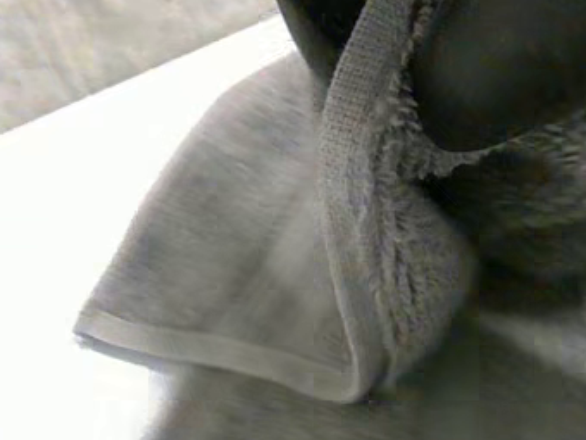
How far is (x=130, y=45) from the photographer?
65.9 cm

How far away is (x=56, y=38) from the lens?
0.631 metres

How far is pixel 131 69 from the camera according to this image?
0.665 metres

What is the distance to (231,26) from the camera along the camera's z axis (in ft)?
2.288

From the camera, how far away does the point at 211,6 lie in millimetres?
681

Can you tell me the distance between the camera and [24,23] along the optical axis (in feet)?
2.023

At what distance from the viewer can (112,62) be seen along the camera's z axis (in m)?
0.658

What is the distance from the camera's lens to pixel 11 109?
0.632 metres
